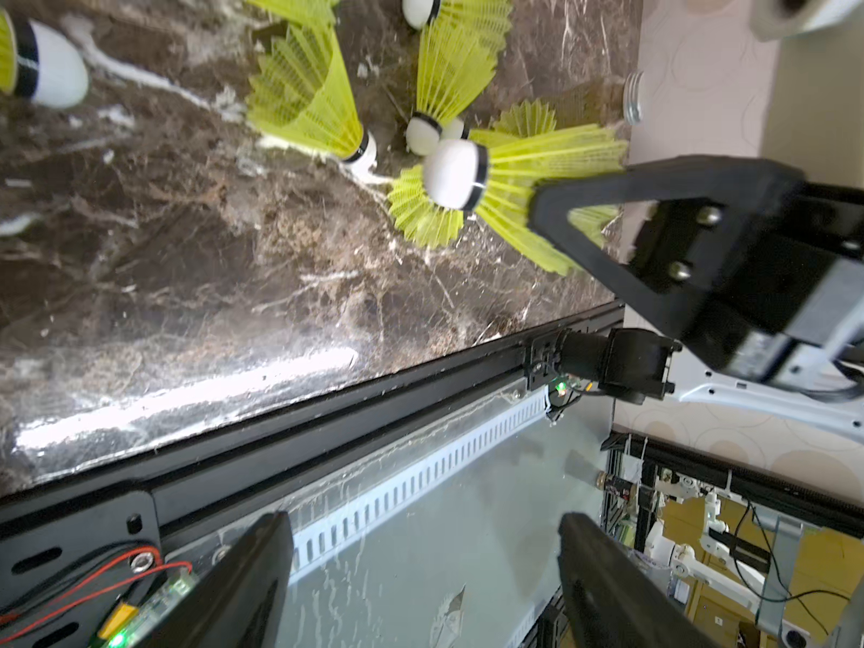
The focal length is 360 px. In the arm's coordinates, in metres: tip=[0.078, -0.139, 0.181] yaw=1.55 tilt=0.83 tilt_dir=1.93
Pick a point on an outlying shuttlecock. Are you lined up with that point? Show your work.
Outlying shuttlecock: pixel (454, 59)
Spot straight below the gripper: (213, 371)
Gap right in the image ≈ 0.167 m
Gap up in the image ≈ 0.195 m
Image right, in the arm's axes = (cos(yaw), sin(yaw)) = (cos(1.55), sin(1.55)) = (0.021, 1.000)
Image up, in the arm's axes = (-sin(yaw), cos(yaw)) = (-1.000, 0.021)
Move = gap right * image right + gap up * image up = 0.167 * (0.021, 1.000) + 0.195 * (-1.000, 0.021) = (-0.191, 0.171) m
Goal = tip + move = (0.078, -0.139) + (-0.191, 0.171) = (-0.113, 0.032) m
Length of the move = sqrt((-0.191)^2 + 0.171^2) = 0.256 m
Lined up (within 0.02 m)? 0.256 >= 0.02, so no
